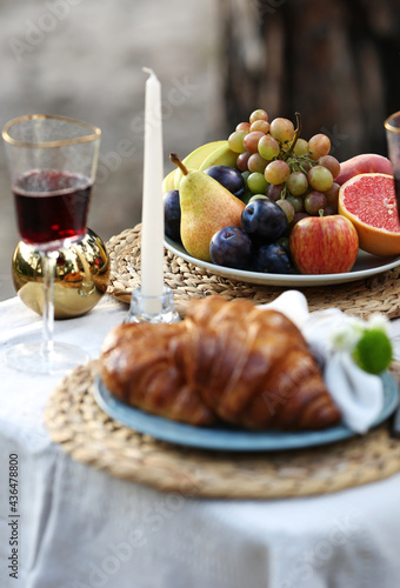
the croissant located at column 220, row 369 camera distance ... 83.8 centimeters.
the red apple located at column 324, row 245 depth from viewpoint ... 116.8 centimeters.
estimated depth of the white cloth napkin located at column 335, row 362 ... 87.9 centimeters.
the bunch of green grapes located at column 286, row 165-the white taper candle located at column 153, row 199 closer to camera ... The white taper candle.
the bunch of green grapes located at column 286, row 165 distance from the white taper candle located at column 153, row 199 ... 24.3 centimeters.
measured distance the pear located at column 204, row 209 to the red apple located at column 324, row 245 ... 13.5 centimeters.
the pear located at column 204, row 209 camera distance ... 121.5 centimeters.
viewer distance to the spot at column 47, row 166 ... 95.4 centimeters.
